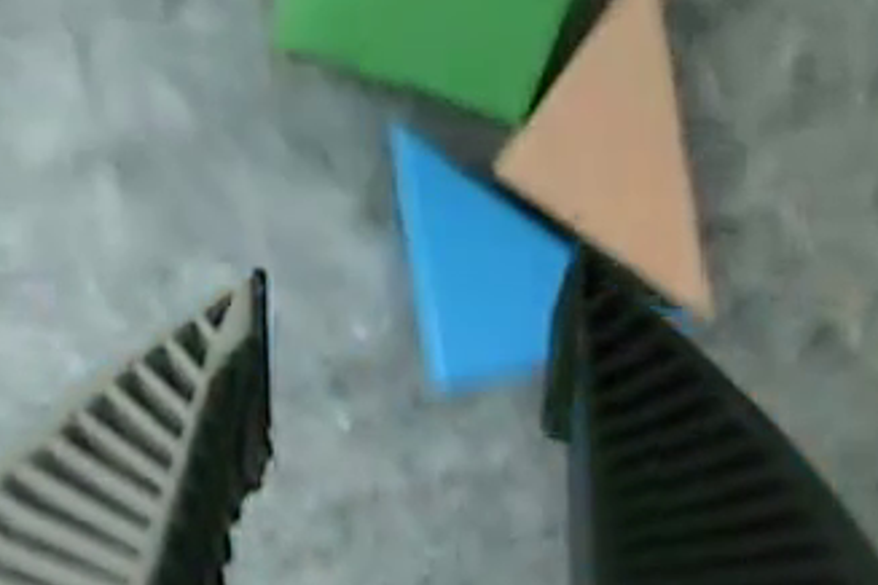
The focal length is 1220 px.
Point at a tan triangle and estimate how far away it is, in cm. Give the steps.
Location: (597, 159)
Edge pixels: (497, 170), (679, 138)
Span in the image = sqrt((679 - 497)^2 + (170 - 138)^2) = 185 px
Physical span: about 2.3 cm
Depth = focal length * physical span / span in the image = 1220 * 2.3 / 185 = 15.2 cm
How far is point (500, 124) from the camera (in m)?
0.159
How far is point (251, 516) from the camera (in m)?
0.164
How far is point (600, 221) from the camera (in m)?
0.152
